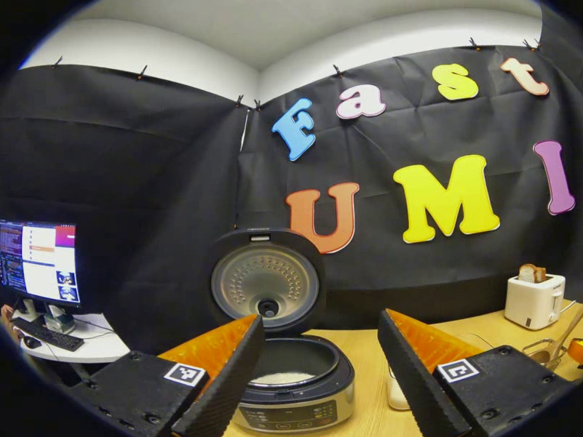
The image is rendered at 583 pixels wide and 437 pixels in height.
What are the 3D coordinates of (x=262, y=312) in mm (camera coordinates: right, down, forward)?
(-58, 193, 390)

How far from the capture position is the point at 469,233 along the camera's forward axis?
0.543 m

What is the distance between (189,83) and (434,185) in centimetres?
173.5

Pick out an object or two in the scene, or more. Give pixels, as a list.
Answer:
- white desk (92, 342)
- lit computer monitor (38, 260)
- pale wooden table (369, 426)
- spoon (569, 328)

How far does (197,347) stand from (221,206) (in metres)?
0.992

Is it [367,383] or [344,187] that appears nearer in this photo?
[367,383]

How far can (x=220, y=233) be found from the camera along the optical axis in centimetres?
100.8

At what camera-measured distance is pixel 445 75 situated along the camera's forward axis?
1.907 ft

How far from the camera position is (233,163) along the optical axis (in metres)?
1.123

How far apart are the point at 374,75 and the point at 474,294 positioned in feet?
3.476

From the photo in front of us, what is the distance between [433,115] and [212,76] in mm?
1673

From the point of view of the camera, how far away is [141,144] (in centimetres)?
79.3

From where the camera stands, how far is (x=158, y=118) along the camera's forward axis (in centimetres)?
84.1

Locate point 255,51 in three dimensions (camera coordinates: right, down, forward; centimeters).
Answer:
(-40.2, -173.7, 159.1)

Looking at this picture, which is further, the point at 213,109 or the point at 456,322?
the point at 213,109

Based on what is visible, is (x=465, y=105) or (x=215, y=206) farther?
(x=215, y=206)

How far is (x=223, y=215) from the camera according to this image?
3.413ft

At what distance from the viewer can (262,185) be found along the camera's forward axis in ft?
3.451
